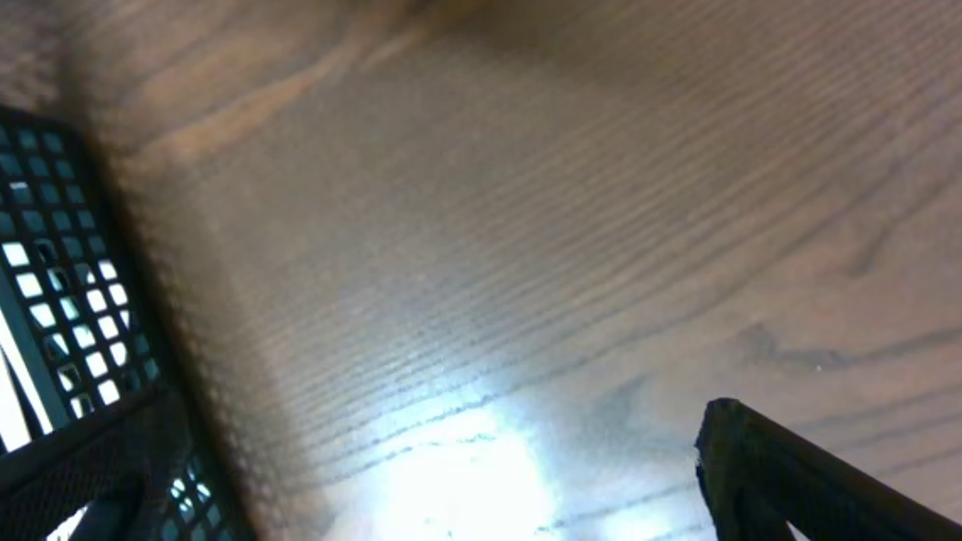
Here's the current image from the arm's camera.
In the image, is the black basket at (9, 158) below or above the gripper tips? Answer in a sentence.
In the image, the black basket at (9, 158) is above the gripper tips.
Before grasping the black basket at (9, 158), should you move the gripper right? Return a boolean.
False
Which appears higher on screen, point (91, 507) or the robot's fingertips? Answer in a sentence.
The robot's fingertips are higher in the picture.
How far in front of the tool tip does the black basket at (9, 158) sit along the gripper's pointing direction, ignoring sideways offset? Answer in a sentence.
In the gripper's forward direction, the gap from the tips to the black basket at (9, 158) measures 13.4 cm.
